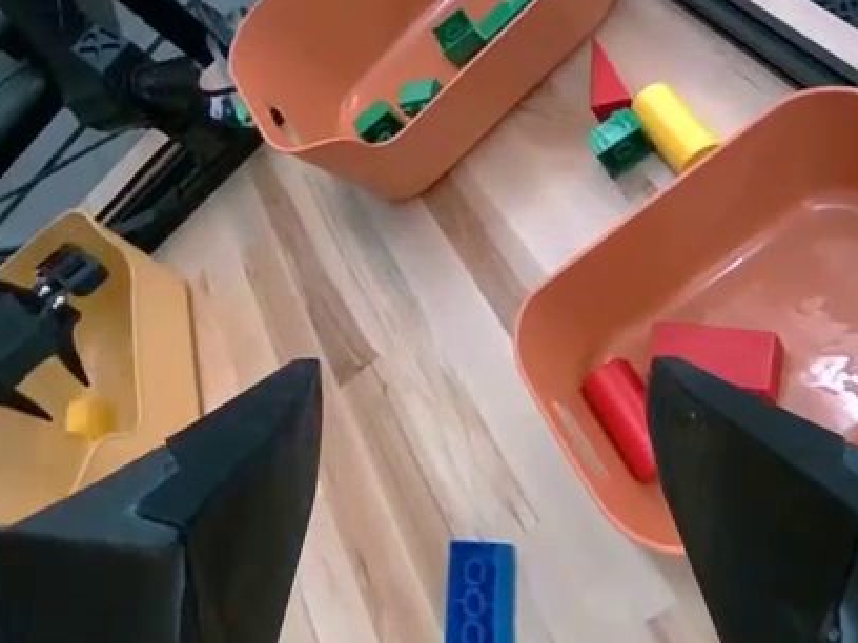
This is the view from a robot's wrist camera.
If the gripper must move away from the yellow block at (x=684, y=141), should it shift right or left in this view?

left

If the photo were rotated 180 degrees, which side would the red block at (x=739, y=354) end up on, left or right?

left

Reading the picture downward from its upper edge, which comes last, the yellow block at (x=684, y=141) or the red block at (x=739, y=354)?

the red block

